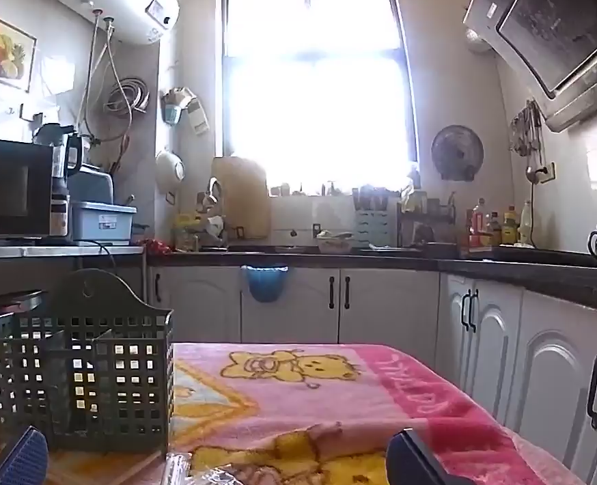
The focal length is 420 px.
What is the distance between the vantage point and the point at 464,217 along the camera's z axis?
6.905 ft

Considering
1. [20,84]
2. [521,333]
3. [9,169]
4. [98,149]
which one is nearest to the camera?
[521,333]

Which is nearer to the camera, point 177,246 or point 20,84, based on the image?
point 20,84

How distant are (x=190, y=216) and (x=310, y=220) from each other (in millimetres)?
662

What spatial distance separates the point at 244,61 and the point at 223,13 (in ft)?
1.38

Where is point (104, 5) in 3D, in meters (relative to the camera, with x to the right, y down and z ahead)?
(-0.824, -1.166, 1.601)

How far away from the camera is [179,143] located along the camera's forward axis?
7.688ft

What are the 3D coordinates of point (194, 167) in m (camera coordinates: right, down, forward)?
(-0.581, -0.440, 2.340)

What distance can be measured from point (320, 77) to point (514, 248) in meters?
1.70

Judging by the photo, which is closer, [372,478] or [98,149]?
[372,478]

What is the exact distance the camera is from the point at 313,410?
0.45 meters

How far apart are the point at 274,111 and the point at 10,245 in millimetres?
1798

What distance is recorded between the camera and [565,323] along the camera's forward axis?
60.5 centimetres

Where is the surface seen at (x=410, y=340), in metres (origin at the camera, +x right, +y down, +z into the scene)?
(0.461, 0.376, 1.628)

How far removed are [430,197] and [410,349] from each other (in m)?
0.87

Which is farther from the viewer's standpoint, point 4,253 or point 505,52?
point 505,52

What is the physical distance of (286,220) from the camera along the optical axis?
230.4 cm

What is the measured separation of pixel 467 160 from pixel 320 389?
1950 mm

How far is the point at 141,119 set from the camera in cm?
207.1

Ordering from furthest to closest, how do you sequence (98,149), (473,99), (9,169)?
(473,99), (98,149), (9,169)

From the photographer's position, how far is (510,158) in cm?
210.4

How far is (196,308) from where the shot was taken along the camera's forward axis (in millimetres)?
1745

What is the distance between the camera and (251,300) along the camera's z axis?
5.620 feet
